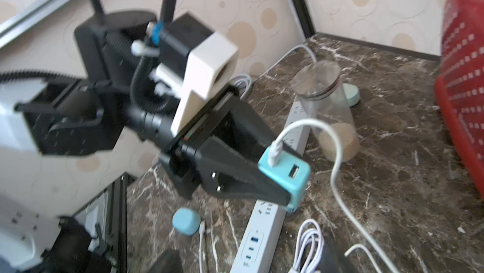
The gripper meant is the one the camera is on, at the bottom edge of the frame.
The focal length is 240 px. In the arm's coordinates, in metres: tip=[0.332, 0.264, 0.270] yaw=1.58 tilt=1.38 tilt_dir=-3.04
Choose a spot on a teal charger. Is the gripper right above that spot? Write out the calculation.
Teal charger: at (291, 173)
Going straight down, the gripper lands: below the image
Gap right in the image: about 0.006 m
Gap up in the image: about 0.085 m
Image right, in the arm's axes = (cos(yaw), sin(yaw)) = (cos(1.58), sin(1.58)) = (-0.009, 1.000)
Image up, in the arm's axes = (-sin(yaw), cos(yaw)) = (-1.000, -0.009)
Move = gap right * image right + gap up * image up = 0.006 * (-0.009, 1.000) + 0.085 * (-1.000, -0.009) = (-0.085, 0.005) m
Target = tip + move = (0.332, 0.264) + (-0.085, 0.005) = (0.247, 0.269) m
Length of the move = sqrt((-0.085)^2 + 0.005^2) = 0.085 m
Lined up (within 0.02 m)? 0.085 >= 0.02, so no
